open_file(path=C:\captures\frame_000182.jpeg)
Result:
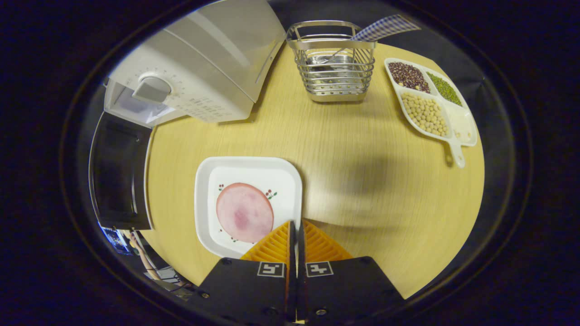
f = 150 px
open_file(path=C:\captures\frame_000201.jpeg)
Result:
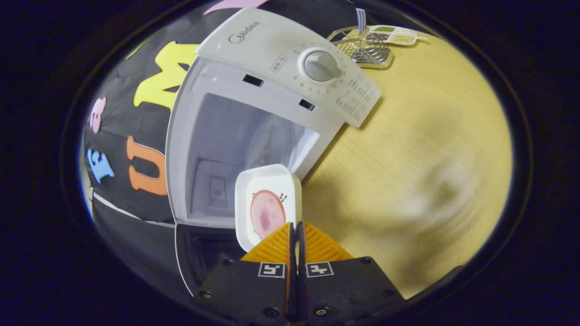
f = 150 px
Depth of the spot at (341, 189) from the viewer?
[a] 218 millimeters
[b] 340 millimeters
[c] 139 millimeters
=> a
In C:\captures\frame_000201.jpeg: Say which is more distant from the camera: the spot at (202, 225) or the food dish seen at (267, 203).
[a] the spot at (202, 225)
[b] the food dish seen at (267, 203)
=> a
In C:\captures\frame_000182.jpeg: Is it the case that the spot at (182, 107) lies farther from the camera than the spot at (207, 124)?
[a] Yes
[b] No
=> b
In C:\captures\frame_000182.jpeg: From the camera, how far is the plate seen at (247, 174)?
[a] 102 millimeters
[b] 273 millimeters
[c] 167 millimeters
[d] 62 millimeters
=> c
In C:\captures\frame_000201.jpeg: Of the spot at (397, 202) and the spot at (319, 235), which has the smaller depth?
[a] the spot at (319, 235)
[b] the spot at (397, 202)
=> a
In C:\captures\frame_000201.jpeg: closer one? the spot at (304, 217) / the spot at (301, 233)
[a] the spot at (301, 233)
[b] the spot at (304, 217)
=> a
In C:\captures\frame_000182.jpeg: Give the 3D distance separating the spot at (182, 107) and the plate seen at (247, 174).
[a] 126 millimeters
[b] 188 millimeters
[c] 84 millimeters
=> a
